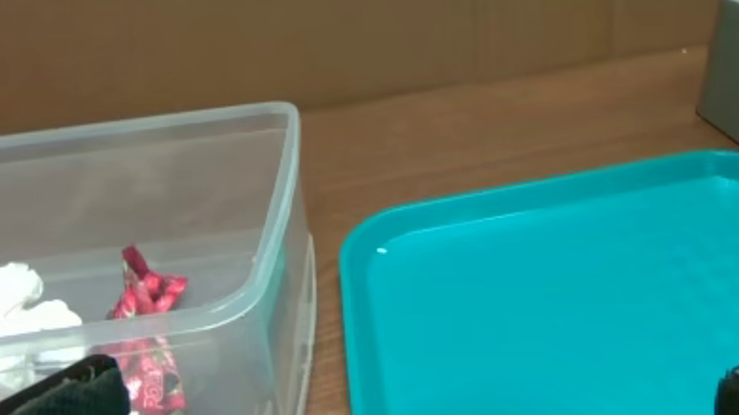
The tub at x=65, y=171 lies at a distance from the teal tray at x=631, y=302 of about 13 in.
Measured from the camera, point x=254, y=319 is 9 in away.
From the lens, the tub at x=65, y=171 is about 15 in away.
